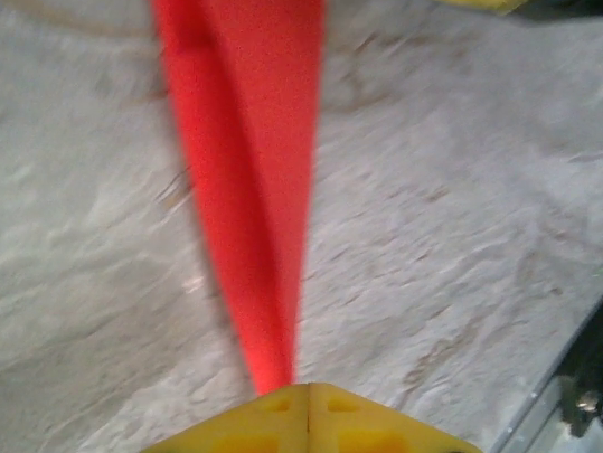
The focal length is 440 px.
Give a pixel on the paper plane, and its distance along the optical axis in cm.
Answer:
(254, 198), 10.5 cm

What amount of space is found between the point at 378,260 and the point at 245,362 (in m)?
0.055

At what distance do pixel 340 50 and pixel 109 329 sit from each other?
3.58 inches

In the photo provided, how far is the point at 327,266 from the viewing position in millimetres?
130

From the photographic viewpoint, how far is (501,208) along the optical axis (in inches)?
7.38

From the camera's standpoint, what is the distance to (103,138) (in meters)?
0.087

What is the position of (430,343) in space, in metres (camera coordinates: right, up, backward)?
(0.051, -0.046, -0.171)

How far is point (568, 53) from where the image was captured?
20.1cm

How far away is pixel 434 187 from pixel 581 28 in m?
0.122

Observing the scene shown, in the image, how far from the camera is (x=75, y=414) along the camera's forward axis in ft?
0.300

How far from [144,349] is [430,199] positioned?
0.347ft

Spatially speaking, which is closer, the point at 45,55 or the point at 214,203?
the point at 45,55

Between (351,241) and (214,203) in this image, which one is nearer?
(214,203)

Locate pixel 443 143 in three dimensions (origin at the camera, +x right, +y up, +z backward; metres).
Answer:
(0.050, 0.029, -0.155)

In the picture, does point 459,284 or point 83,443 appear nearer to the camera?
point 83,443

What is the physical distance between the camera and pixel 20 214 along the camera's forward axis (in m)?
0.080

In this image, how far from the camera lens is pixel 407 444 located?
0.065 metres

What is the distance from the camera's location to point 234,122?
9.9 cm
